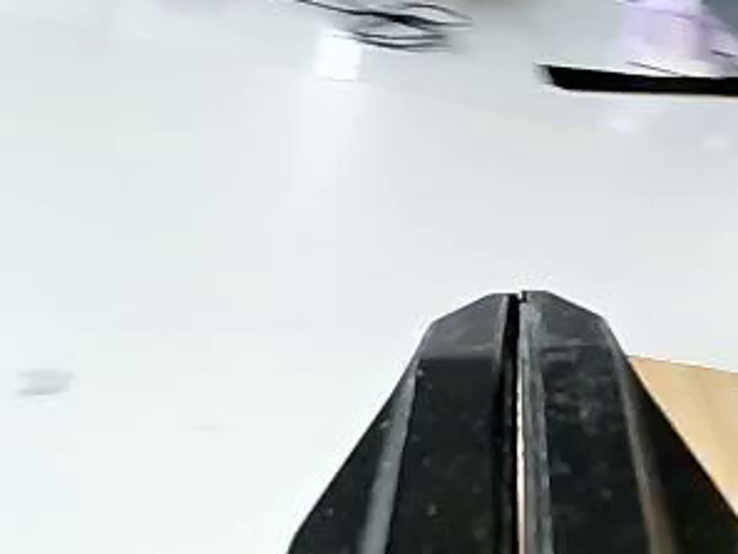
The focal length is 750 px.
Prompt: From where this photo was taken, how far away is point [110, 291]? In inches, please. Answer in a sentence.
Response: The distance between the lens and point [110, 291] is 13.9 inches.

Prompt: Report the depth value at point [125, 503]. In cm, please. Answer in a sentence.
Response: The distance between the lens and point [125, 503] is 26.5 centimeters.

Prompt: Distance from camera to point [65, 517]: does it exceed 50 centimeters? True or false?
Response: False.

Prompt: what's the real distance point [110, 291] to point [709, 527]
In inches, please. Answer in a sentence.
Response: As the crow flies, point [110, 291] to point [709, 527] is 12.8 inches.

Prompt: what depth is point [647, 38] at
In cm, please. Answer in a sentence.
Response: In this image, the depth of point [647, 38] is roughly 79.9 centimeters.

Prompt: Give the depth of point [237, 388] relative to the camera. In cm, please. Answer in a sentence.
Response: The z-distance from the camera to point [237, 388] is 31.4 centimeters.

